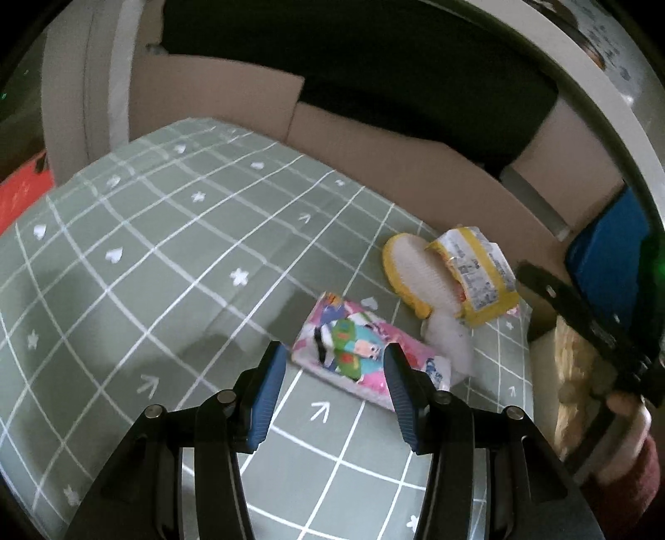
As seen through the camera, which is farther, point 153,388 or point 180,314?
point 180,314

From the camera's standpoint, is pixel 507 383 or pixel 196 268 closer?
pixel 196 268

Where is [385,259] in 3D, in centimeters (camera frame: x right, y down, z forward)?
(5.0, -2.0, 23.9)

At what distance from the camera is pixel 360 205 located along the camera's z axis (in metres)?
0.294

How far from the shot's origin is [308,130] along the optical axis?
0.313 m

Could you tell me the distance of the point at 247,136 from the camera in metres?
0.314

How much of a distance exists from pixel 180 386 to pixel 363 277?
164mm

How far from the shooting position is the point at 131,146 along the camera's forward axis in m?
0.208

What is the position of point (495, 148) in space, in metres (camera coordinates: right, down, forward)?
(0.188, -0.154, 0.223)

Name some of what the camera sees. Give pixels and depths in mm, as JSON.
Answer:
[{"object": "green cloth", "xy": [166, 258], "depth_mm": 156}, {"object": "yellow wrapper", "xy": [474, 276], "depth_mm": 225}, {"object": "pink packet", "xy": [358, 349], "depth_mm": 145}]

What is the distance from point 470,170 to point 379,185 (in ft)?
0.415

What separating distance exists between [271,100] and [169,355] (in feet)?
1.152

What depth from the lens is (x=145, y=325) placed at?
0.404 ft

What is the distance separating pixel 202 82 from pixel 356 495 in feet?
1.818

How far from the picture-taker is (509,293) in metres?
0.204

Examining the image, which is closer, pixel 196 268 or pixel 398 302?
pixel 196 268

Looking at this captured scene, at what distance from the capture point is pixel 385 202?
0.323m

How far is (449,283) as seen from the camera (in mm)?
243
